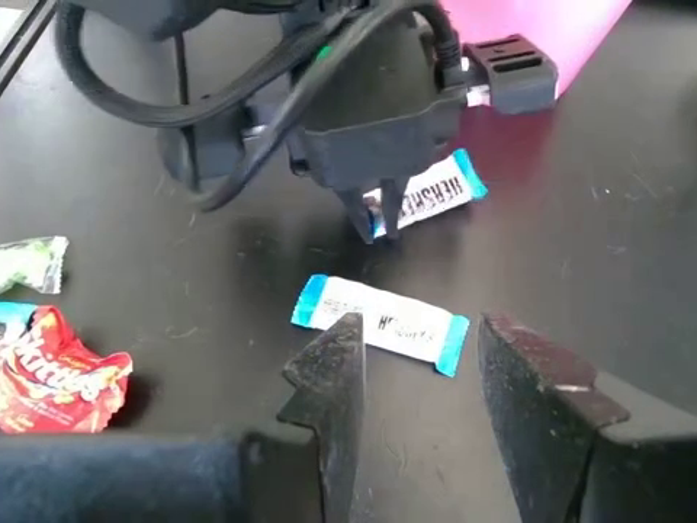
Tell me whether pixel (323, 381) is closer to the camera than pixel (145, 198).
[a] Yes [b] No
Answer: [a] Yes
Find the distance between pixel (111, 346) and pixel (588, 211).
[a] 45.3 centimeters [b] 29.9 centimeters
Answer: [b] 29.9 centimeters
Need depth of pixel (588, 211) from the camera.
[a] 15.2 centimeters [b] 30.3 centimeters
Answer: [b] 30.3 centimeters
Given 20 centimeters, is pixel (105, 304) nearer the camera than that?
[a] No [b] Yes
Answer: [a] No
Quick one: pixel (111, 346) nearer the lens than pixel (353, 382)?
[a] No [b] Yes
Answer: [a] No
